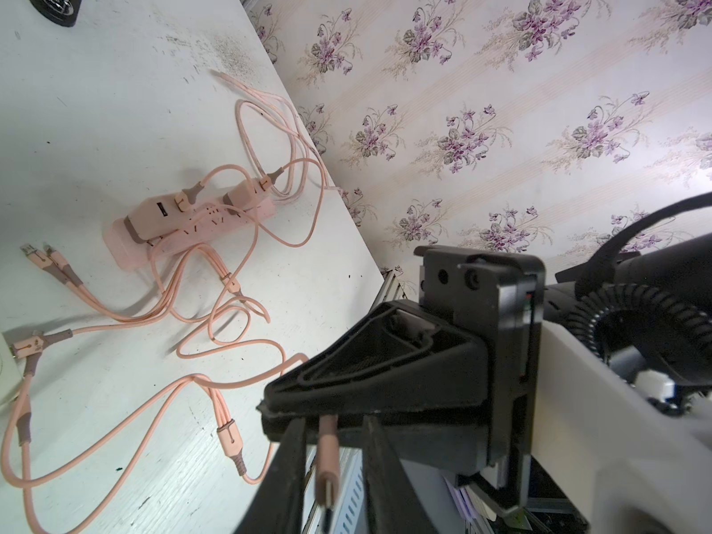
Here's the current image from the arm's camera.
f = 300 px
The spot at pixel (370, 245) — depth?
85.8 cm

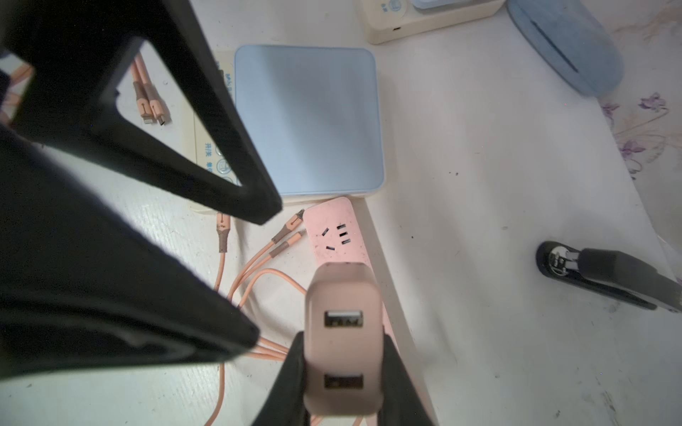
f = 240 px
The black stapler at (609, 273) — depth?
20.6 cm

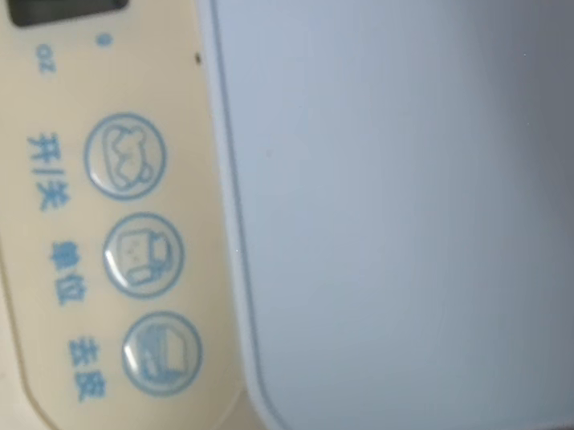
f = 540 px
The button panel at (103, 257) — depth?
7.8 cm

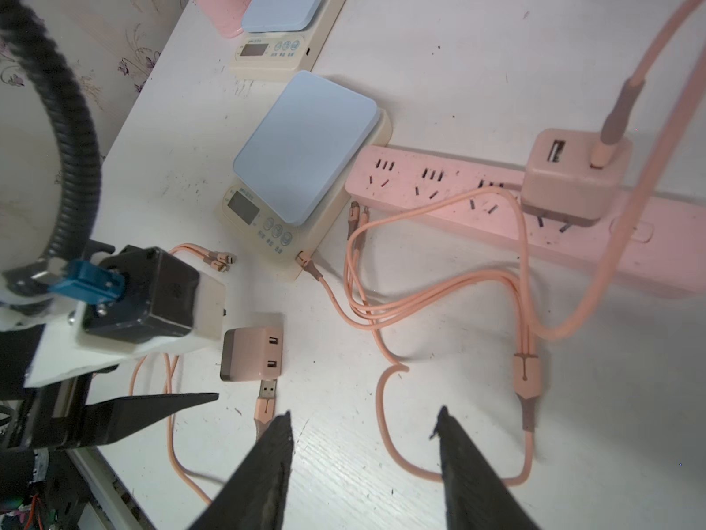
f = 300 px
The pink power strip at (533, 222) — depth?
18.3 cm

